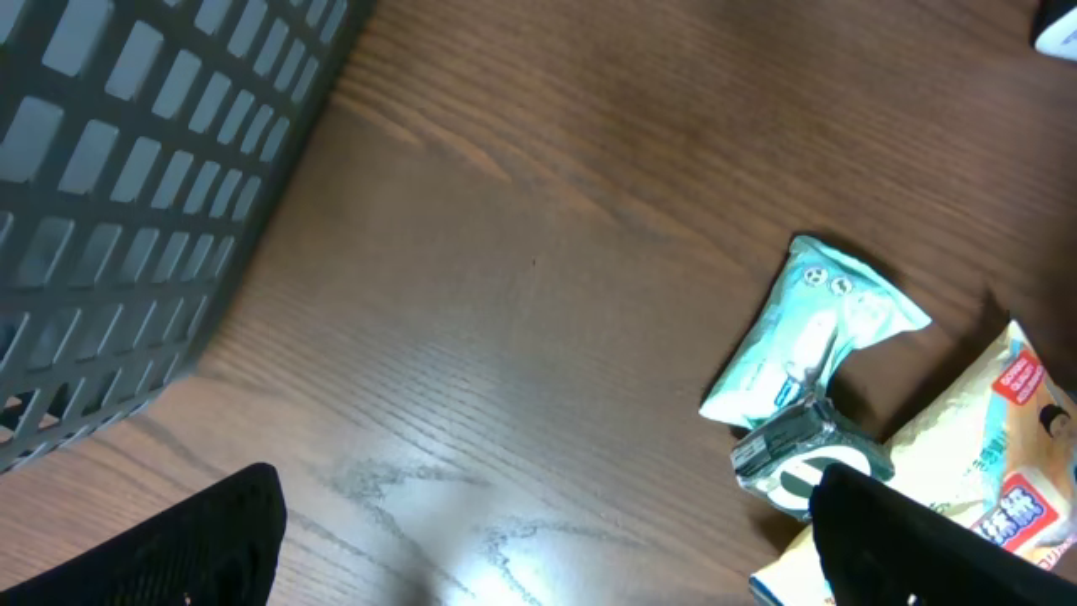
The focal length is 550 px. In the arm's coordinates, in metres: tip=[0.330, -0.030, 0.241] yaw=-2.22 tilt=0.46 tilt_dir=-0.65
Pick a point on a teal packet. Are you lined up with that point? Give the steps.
Teal packet: pixel (835, 310)
Going straight down, the gripper lands at: (540, 359)
Gap right in the picture ≈ 0.168 m
Gap up in the picture ≈ 0.033 m
Picture right, in the arm's axes = (cos(yaw), sin(yaw)) = (cos(-2.22), sin(-2.22)) = (-0.605, -0.797)
Picture up, in the arm's axes = (-sin(yaw), cos(yaw)) = (0.797, -0.605)
Move = gap right * picture right + gap up * picture up = 0.168 * (-0.605, -0.797) + 0.033 * (0.797, -0.605) = (-0.075, -0.154) m
New position = tip + move = (0.330, -0.030) + (-0.075, -0.154) = (0.255, -0.184) m
Distance to move = sqrt((-0.075)^2 + (-0.154)^2) = 0.171 m
Lined up (within 0.02 m)? 0.171 >= 0.02, so no
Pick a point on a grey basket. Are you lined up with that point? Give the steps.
Grey basket: pixel (162, 91)
Going straight down, the gripper lands at: (540, 359)
Gap right in the picture ≈ -0.140 m
Gap up in the picture ≈ 0.111 m
Picture right, in the arm's axes = (cos(yaw), sin(yaw)) = (cos(-2.22), sin(-2.22)) = (-0.605, -0.797)
Picture up, in the arm's axes = (-sin(yaw), cos(yaw)) = (0.797, -0.605)
Move = gap right * picture right + gap up * picture up = -0.140 * (-0.605, -0.797) + 0.111 * (0.797, -0.605) = (0.173, 0.044) m
New position = tip + move = (0.330, -0.030) + (0.173, 0.044) = (0.503, 0.014) m
Distance to move = sqrt(0.173^2 + 0.044^2) = 0.179 m
Lined up (within 0.02 m)? 0.179 >= 0.02, so no
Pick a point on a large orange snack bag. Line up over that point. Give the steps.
Large orange snack bag: pixel (985, 448)
Going straight down, the gripper lands at: (540, 359)
Gap right in the picture ≈ 0.247 m
Gap up in the picture ≈ -0.042 m
Picture right, in the arm's axes = (cos(yaw), sin(yaw)) = (cos(-2.22), sin(-2.22)) = (-0.605, -0.797)
Picture up, in the arm's axes = (-sin(yaw), cos(yaw)) = (0.797, -0.605)
Move = gap right * picture right + gap up * picture up = 0.247 * (-0.605, -0.797) + (-0.042) * (0.797, -0.605) = (-0.183, -0.171) m
New position = tip + move = (0.330, -0.030) + (-0.183, -0.171) = (0.147, -0.201) m
Distance to move = sqrt((-0.183)^2 + (-0.171)^2) = 0.250 m
Lined up before moving (within 0.02 m)? 0.250 >= 0.02, so no
